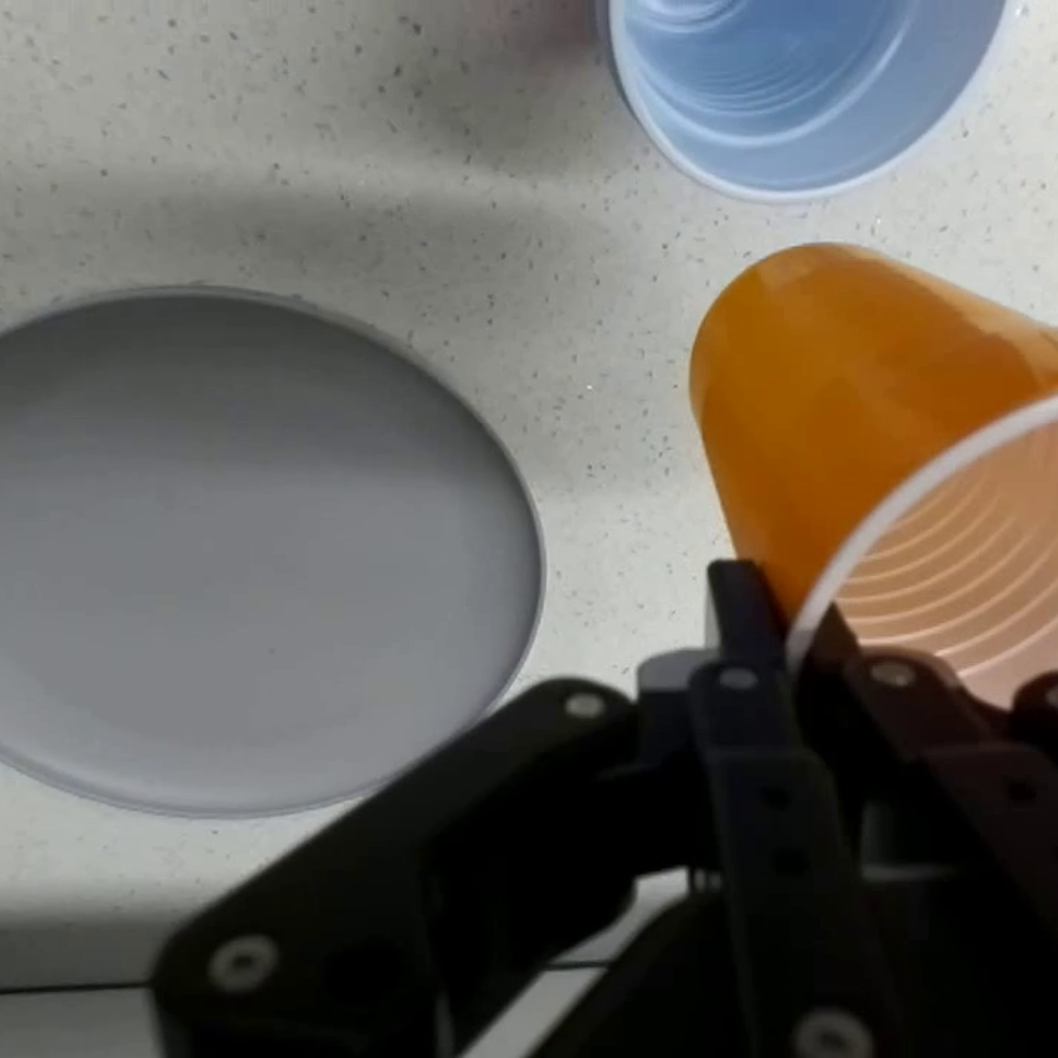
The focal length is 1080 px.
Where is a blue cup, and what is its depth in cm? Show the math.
Position in the image: (786, 93)
Edge pixels: (625, 100), (955, 100)
Apparent size = 955 - 625 = 330 px
True size ≈ 8.2 cm
Distance from the camera = focal length × true size / apparent size = 1080 × 8.2 / 330 = 26.8 cm
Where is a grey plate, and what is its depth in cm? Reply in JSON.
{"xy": [199, 545], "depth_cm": 43.9}
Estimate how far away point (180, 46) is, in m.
0.34
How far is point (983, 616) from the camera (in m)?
0.21
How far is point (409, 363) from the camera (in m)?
0.40
